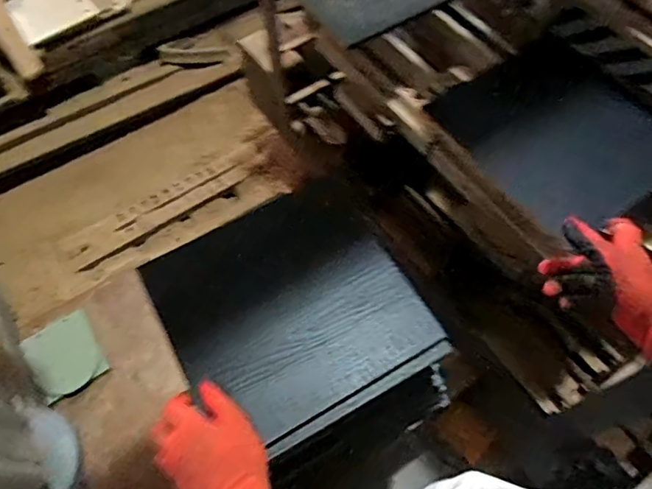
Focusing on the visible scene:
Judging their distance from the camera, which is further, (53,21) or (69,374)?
(53,21)

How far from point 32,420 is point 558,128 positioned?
76.1 centimetres

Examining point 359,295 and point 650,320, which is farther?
point 359,295

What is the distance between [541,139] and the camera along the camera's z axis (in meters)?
0.798

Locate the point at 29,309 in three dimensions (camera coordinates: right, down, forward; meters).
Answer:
(-0.842, 0.185, 1.451)

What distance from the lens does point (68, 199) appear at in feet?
5.767

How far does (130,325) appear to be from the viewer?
4.104ft

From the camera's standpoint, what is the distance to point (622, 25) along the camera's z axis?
0.690 metres

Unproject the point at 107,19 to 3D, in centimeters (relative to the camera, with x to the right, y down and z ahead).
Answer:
(-79.0, -81.5, 185.3)

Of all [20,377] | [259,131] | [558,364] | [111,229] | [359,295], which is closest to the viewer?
[359,295]

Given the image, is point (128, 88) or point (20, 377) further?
point (128, 88)

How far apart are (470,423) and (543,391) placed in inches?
6.85

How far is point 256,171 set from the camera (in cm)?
166.5

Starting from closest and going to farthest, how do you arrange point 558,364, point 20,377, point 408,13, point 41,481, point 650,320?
point 41,481
point 650,320
point 408,13
point 558,364
point 20,377

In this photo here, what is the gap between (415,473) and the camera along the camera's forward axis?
4.391 feet

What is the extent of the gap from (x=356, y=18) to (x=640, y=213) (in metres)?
0.540

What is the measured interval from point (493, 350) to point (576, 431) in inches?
8.35

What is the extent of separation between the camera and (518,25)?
0.780 metres

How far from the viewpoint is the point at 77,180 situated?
5.742 feet

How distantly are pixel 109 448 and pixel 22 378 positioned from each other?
240 millimetres

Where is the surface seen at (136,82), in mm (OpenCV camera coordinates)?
(-707, -606, 1911)

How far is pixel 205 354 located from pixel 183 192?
1148 mm

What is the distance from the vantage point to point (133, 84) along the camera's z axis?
75.49 inches
